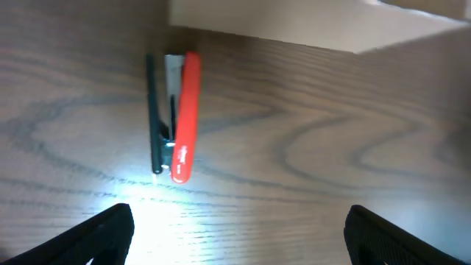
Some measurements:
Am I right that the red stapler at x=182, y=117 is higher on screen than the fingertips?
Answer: Yes.
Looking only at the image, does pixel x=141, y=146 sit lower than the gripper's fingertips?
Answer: No.
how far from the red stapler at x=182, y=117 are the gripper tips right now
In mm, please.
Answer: Estimated at 106 mm.
